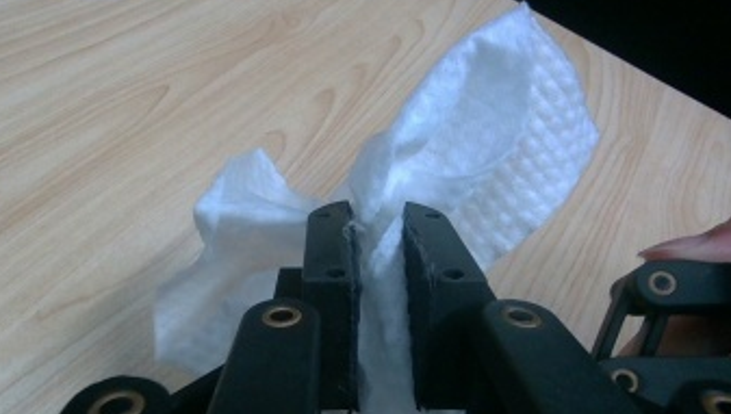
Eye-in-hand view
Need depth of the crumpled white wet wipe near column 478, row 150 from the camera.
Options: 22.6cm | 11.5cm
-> 11.5cm
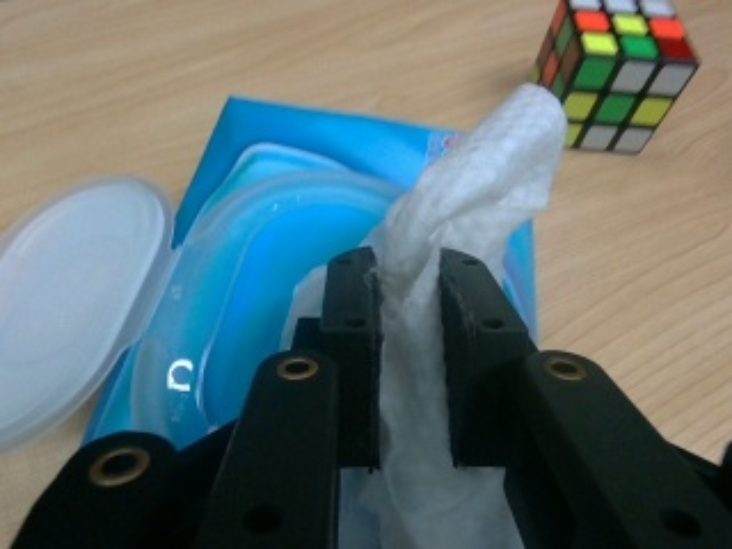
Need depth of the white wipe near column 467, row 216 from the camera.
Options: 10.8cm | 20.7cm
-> 10.8cm
